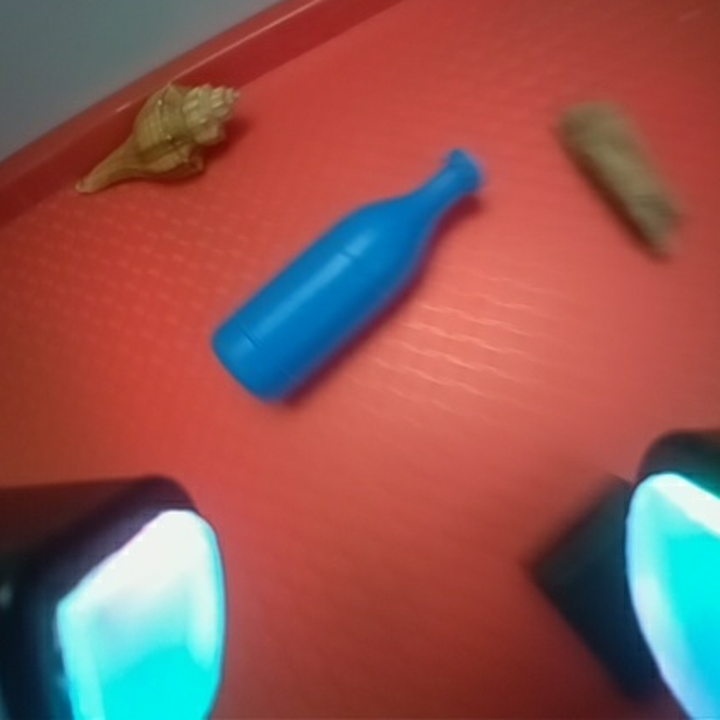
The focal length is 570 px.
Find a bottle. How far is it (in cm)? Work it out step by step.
Location: (337, 284)
Edges: (236, 377), (476, 164)
Apparent size = √((476 - 236)² + (377 - 164)²) = 321 px
Physical size ≈ 11.5 cm
Distance = focal length · physical size / apparent size = 570 · 11.5 / 321 = 20.4 cm
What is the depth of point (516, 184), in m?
0.219
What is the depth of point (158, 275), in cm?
22.6
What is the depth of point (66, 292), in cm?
22.9
